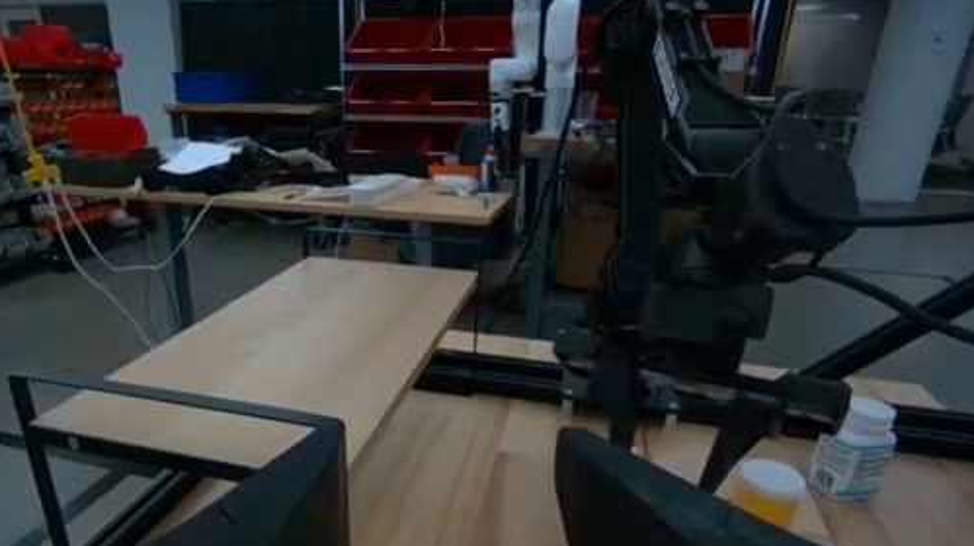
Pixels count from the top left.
wondering how long the white bottle at <853, 453> is
Roughly is fine. -> Somewhere around 4 inches.
Estimate the distance that separates the white cap at <766, 474> and the white bottle at <853, 453>. Roughly is fine. -> Estimated: 5 inches.
